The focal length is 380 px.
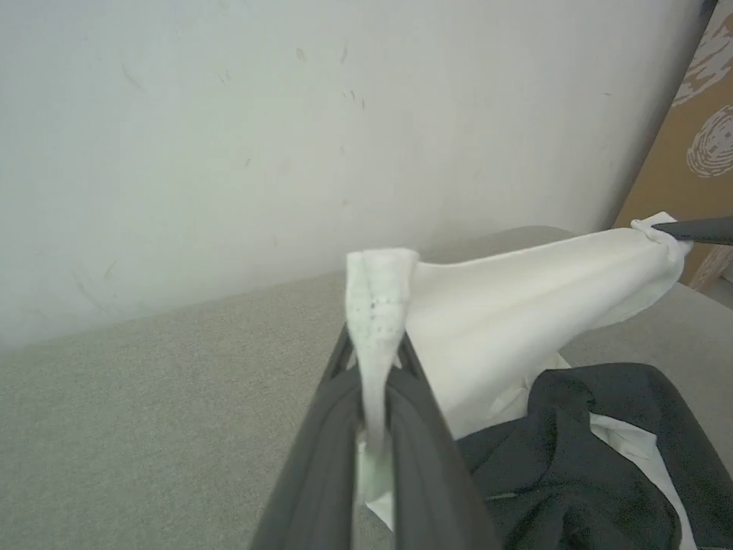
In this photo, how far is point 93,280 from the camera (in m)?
0.507

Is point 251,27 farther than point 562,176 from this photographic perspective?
No

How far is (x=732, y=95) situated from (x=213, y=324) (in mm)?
1125

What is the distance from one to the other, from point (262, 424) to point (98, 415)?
0.134 metres

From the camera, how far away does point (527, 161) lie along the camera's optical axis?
79.9 cm

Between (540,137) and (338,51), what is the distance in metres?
0.500

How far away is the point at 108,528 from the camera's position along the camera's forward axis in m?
0.239

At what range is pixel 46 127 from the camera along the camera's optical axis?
0.398m

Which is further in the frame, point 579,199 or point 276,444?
point 579,199

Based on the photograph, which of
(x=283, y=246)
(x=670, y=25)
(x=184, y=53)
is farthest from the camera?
(x=670, y=25)

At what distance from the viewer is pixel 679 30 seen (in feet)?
2.689

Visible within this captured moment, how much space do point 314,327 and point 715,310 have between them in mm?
540

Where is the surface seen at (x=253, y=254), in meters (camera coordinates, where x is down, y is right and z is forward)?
(-0.031, -0.177, 0.602)

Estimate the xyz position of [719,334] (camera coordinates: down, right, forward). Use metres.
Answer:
(0.076, 0.443, 0.438)

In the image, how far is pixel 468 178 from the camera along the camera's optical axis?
2.426ft

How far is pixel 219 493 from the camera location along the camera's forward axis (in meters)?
0.258

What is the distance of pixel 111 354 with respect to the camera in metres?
0.375
